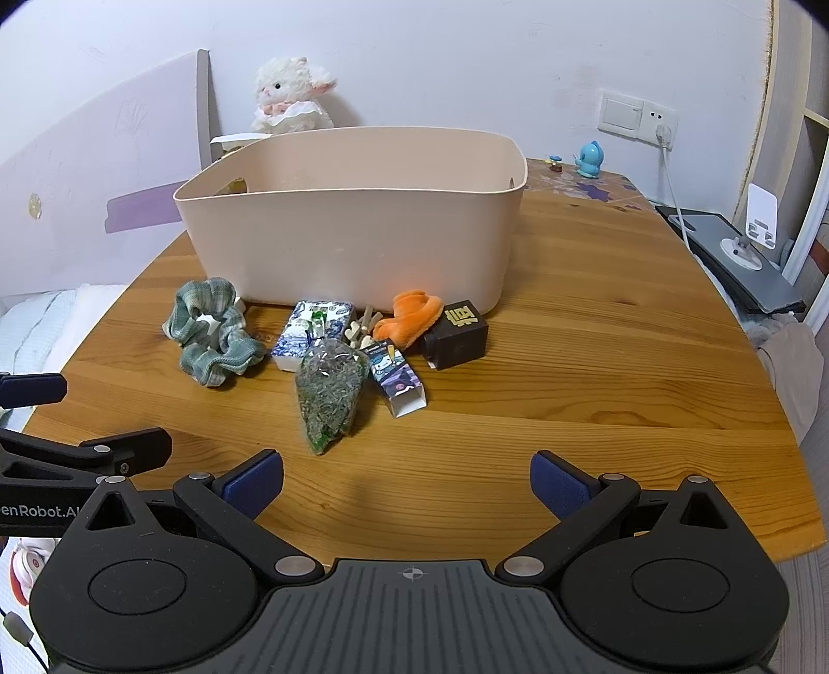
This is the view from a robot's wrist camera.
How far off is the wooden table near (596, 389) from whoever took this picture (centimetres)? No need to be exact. 27 cm
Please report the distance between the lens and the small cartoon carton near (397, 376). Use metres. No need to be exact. 0.25 m
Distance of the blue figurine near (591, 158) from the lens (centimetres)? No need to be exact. 57 cm
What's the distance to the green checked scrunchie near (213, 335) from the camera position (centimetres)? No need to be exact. 28 cm
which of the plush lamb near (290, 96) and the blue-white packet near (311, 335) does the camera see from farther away the plush lamb
